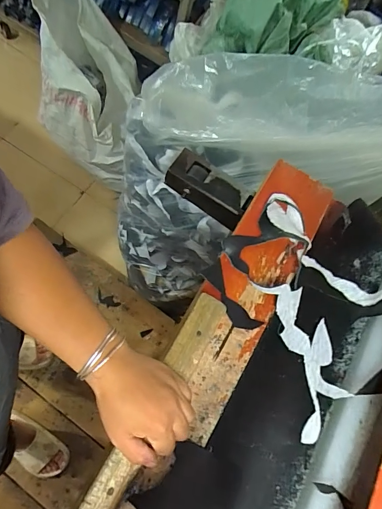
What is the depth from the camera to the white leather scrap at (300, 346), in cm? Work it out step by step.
Edges: (266, 287), (313, 444)
Real size across the view ~ 23.2 cm
Size in the image = sqrt((313 - 266)**2 + (444 - 287)**2) = 164 px
Focal length ~ 350 px
Depth = focal length * real size / size in the image = 350 * 23.2 / 164 = 49.5 cm
